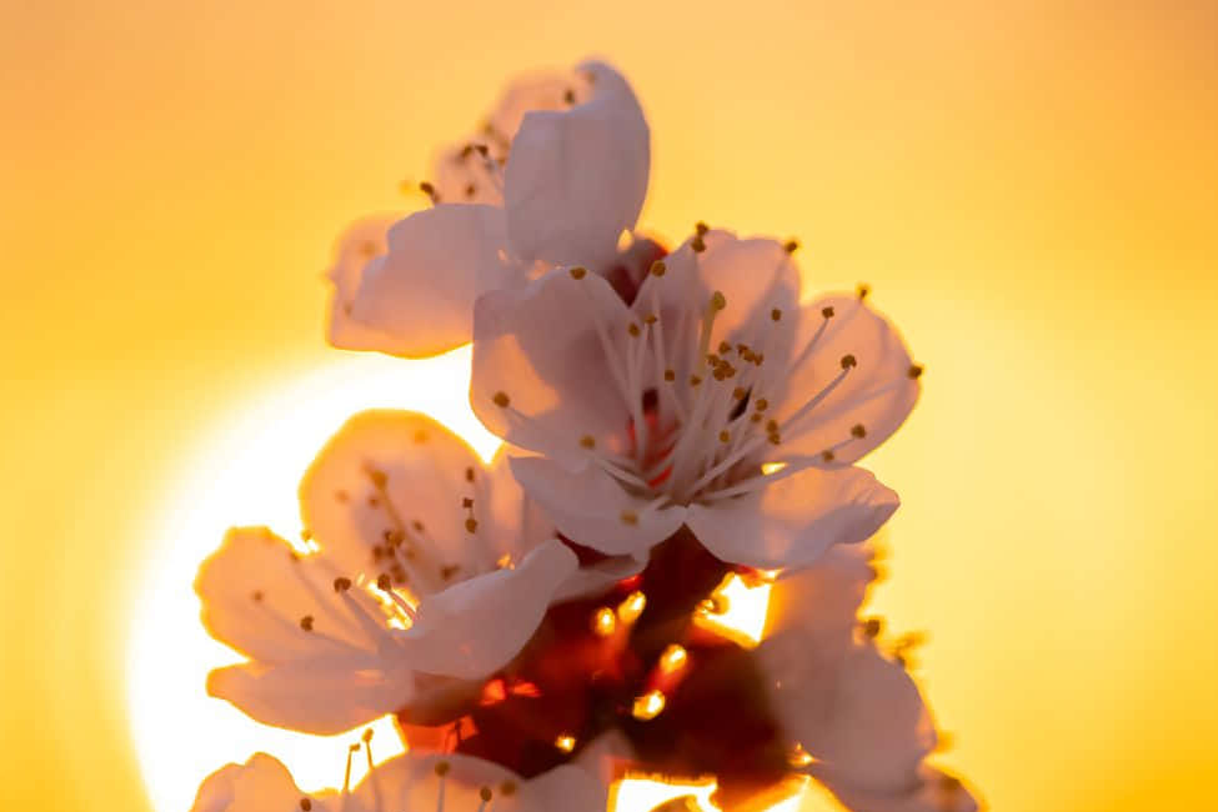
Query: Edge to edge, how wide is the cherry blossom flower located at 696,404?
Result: 1.0 inches
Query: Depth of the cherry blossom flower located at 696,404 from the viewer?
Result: 5.9 inches
